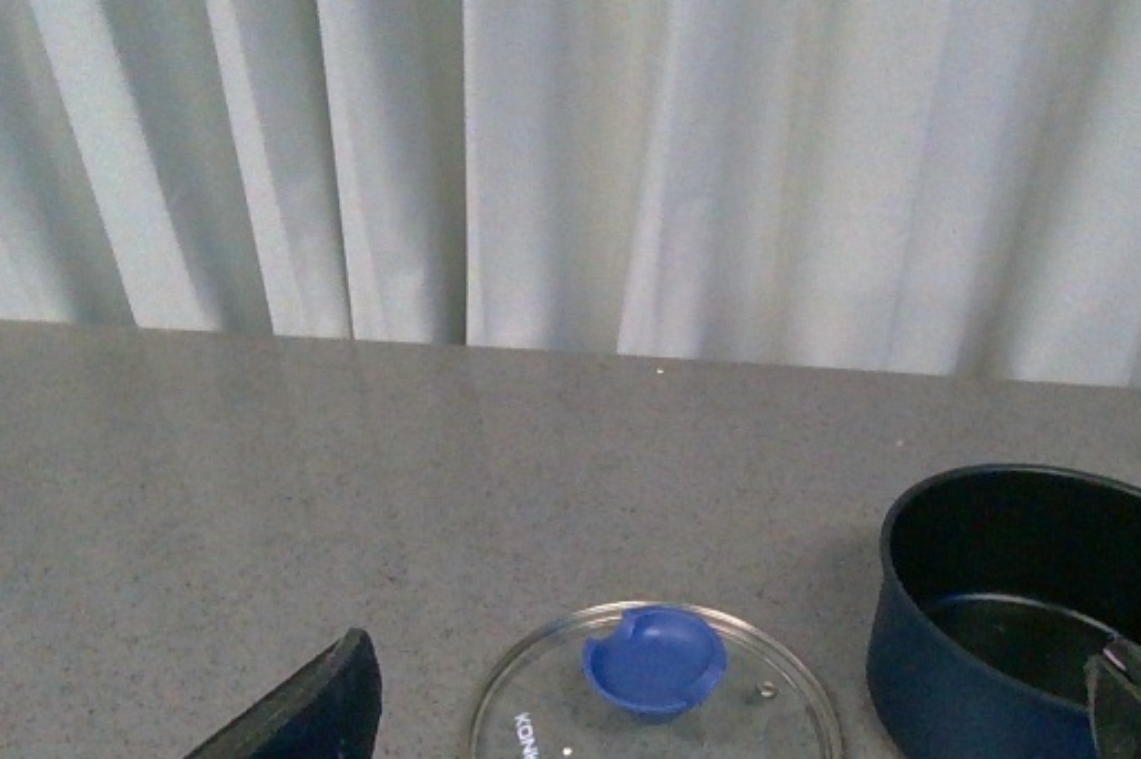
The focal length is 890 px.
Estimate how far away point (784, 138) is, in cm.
65.8
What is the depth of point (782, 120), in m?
0.650
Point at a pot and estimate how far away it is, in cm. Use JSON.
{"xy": [1017, 567], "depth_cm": 46.9}
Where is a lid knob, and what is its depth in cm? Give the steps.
Pixel: (658, 666)
Endpoints: (606, 701), (707, 624)
Apparent span = sqrt((707 - 606)^2 + (701 - 624)^2) = 127 px
Physical span ≈ 5.5 cm
Distance from the camera = focal length * physical span / apparent span = 890 * 5.5 / 127 = 38.5 cm
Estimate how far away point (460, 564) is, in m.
0.506
